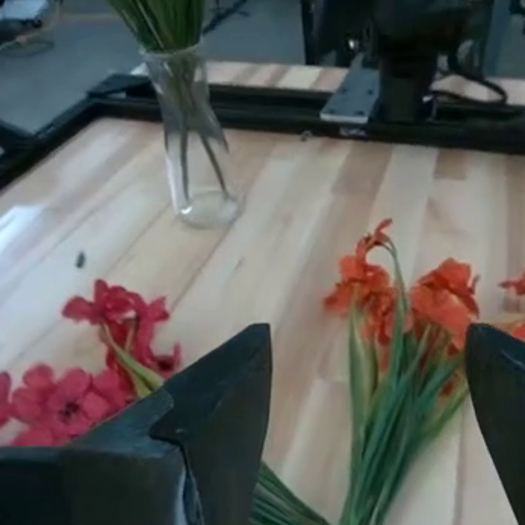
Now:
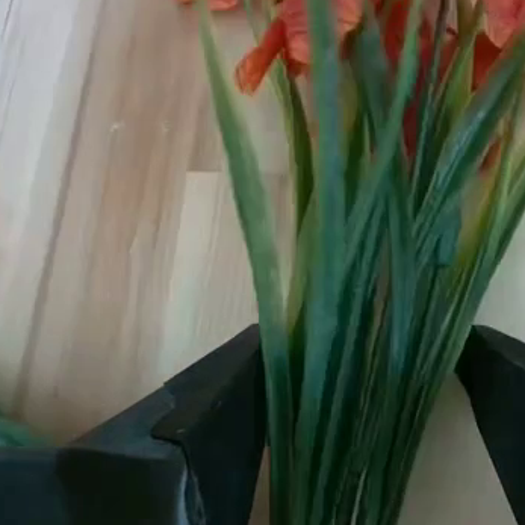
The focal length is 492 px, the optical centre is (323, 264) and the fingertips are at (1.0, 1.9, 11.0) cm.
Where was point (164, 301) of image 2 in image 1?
[295, 430]
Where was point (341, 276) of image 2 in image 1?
[388, 411]
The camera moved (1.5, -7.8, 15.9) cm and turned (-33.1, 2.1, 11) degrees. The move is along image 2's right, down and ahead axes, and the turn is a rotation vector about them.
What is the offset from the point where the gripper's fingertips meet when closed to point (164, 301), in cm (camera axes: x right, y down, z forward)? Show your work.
Same point in image 1: (295, 430)
Lens distortion: small
Corrected for the turn = (295, 430) rotated by (33.1, -2.1, -11) degrees = (281, 143)
Disparity in y = 143 - 301 = -158 px
Pixels from centre = 143 - 264 = -121 px
Depth = (focal length * move down - pixels from centre * move ahead) / disparity = (492 * (-7.8) - (-121) * 15.9) / (-158) = (-3837.6 - (-1923.9)) / (-158) = -1913.7 / (-158) = 12.1 cm
Right of the camera = (x - centre x) * depth / focal length = (164 - 323) * 12.1 / 492 = -3.9 cm
Down from the camera = (y - centre y) * depth / focal length = (301 - 264) * 12.1 / 492 = 0.9 cm
From the fingertips = (right, down, depth) - fingertips = (-3.9, 0.9, 12.1) - (1.0, 1.9, 11.0) = (-4.9, -1.0, 1.1) cm
If I closed now, would that point be between the fingertips? maybe
